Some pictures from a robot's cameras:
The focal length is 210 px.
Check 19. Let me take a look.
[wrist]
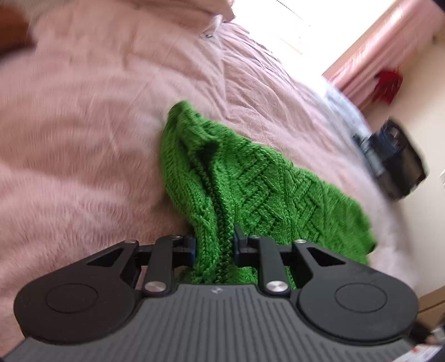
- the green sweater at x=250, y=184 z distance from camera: 20.7 cm.
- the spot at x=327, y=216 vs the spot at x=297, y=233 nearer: The spot at x=297, y=233.
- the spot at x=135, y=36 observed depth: 32.3 cm.
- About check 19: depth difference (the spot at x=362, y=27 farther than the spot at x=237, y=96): 88.4 cm.
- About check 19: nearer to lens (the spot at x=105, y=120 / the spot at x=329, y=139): The spot at x=105, y=120.
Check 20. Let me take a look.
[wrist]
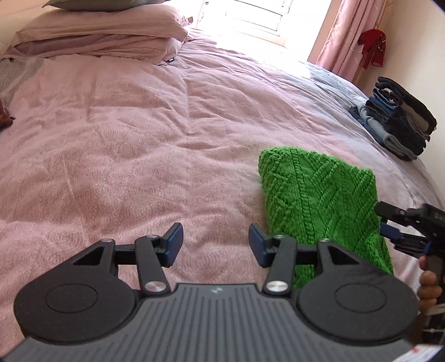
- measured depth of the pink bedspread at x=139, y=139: 27.4 cm.
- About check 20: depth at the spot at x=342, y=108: 72.0 cm.
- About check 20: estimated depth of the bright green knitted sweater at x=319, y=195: 19.8 cm.
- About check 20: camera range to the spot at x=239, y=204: 24.0 cm.
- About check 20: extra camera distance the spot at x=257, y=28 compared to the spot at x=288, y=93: 152.5 cm.
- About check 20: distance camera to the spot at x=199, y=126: 36.7 cm.
